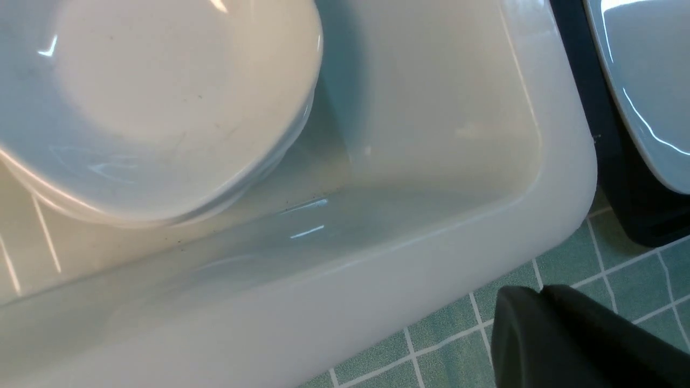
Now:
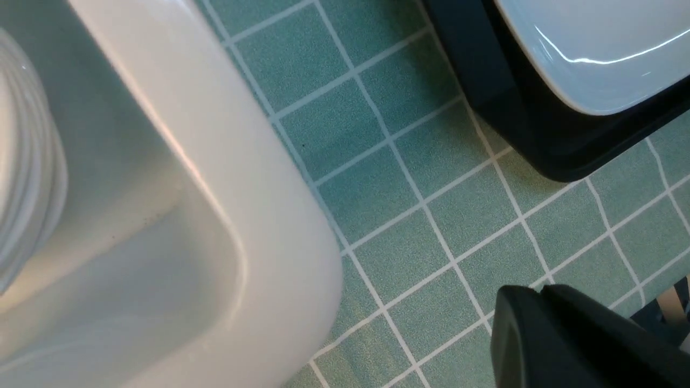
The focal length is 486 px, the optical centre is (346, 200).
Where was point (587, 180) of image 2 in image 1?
[658, 254]
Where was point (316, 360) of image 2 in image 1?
[419, 357]
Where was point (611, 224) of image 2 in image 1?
[675, 298]
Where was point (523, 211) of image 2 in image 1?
[605, 267]
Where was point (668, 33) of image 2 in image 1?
out of view
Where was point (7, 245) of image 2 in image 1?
[274, 161]
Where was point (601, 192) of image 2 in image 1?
[669, 266]
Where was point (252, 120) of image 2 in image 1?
[562, 70]
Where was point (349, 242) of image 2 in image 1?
hidden
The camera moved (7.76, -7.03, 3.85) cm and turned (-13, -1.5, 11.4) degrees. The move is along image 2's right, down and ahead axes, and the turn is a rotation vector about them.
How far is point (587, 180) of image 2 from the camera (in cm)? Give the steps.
Same point in image 1: (658, 254)
Lens distortion: small
With the camera's turn undone = (658, 254) rotated by (13, 1.5, -11.4) degrees = (675, 78)
Shift in y = 78 - 180 = -102 px
Pixels from centre = 78 - 200 = -122 px
Depth = (focal length * move down - pixels from centre * move ahead) / shift = (486 * (-7.03) - (-122) * 3.85) / (-102) = (-3416.58 - (-469.7)) / (-102) = -2946.88 / (-102) = 28.9 cm
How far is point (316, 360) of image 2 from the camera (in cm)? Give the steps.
Same point in image 1: (419, 357)
Lens distortion: small
With the camera's turn undone = (419, 357) rotated by (13, 1.5, -11.4) degrees = (447, 225)
Shift in y = 225 - 360 = -135 px
Pixels from centre = 225 - 200 = 25 px
Depth = (focal length * move down - pixels from centre * move ahead) / shift = (486 * (-7.03) - 25 * 3.85) / (-135) = (-3416.58 - 96.25) / (-135) = -3512.83 / (-135) = 26.0 cm
